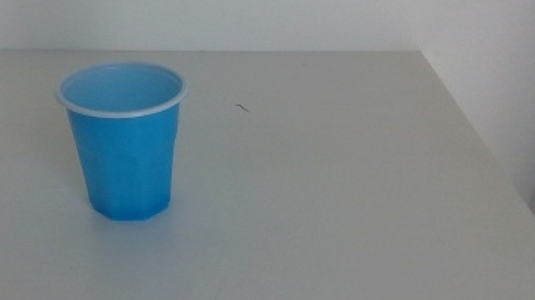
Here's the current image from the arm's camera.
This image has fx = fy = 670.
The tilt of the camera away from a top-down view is 61 deg.
